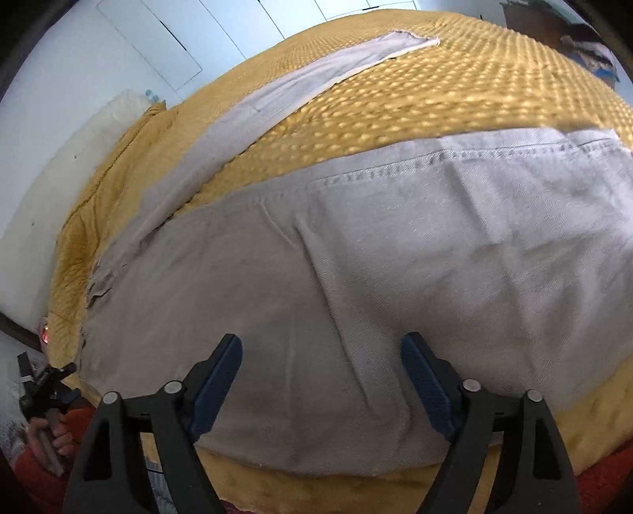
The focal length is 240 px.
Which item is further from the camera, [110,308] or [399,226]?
[110,308]

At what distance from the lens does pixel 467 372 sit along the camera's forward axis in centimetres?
8.8

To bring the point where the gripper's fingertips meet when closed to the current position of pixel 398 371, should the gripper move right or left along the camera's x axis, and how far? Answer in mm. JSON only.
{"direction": "right", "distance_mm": 38}

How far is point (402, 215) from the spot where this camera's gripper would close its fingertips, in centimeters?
8.4

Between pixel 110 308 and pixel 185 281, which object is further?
pixel 110 308

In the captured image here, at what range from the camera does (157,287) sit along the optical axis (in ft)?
0.80

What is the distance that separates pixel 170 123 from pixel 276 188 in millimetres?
1366

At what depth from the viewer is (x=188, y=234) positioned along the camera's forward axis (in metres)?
0.26

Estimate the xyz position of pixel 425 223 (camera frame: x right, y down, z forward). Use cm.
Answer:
(6.0, -2.6, 12.6)

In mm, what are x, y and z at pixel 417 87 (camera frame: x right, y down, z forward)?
(112, -204, 198)

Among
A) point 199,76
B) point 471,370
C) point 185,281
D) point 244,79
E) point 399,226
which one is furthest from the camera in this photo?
point 199,76

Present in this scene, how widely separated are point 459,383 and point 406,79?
0.32 meters

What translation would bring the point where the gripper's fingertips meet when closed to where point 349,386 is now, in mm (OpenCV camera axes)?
(15, 22, -16)

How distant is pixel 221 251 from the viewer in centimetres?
20.6

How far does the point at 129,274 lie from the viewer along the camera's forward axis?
1.096ft

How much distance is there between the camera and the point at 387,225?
0.14 metres

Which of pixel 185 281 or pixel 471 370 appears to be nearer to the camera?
pixel 471 370

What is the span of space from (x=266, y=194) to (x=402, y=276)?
5.65 inches

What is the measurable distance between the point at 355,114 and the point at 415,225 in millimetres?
165

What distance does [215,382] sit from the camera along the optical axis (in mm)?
78

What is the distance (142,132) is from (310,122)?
151.3 cm

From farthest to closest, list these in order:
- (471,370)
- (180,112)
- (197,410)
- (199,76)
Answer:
(199,76), (180,112), (471,370), (197,410)

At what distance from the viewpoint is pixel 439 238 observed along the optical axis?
0.394ft

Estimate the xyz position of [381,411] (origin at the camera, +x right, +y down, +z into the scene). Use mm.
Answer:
(31, 68, 101)

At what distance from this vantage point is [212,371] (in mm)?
80

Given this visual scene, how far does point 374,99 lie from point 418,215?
0.599ft

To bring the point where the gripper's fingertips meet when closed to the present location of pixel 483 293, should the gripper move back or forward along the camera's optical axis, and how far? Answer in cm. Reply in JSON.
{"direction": "back", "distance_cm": 3.0}
